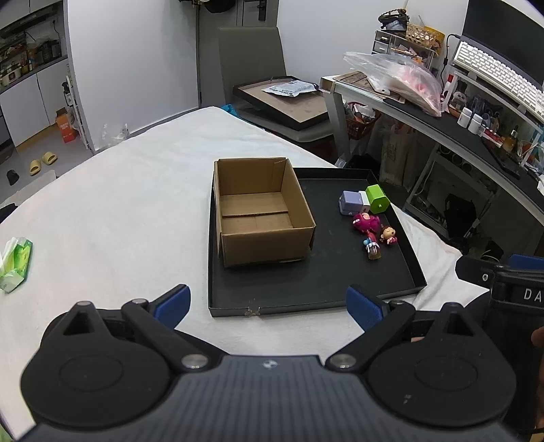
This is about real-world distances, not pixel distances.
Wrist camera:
how far between the point at column 155, row 240 and the point at column 219, row 261
Answer:
Roughly 14.3 cm.
please estimate depth for the point at column 426, row 118
Answer:
That's 47.8 cm.
Depth estimate for the point at column 88, row 136, please.
Answer:
Looks like 136.1 cm.
what is the distance from camera to the point at column 134, row 176 minus the distance to the point at column 155, row 240
Answer:
Just about 13.9 cm.
Which lies at the greater depth: the point at column 171, row 106 or the point at column 219, row 261?
Answer:
The point at column 171, row 106 is the more distant one.
